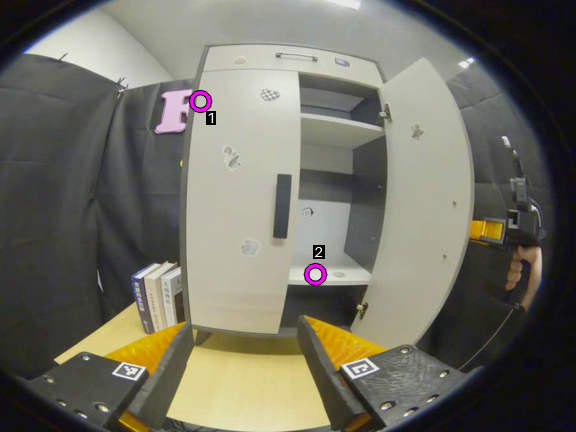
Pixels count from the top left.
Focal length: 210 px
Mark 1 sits 43 centimeters from the camera.
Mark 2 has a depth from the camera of 62 centimeters.
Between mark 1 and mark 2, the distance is 66 centimeters.
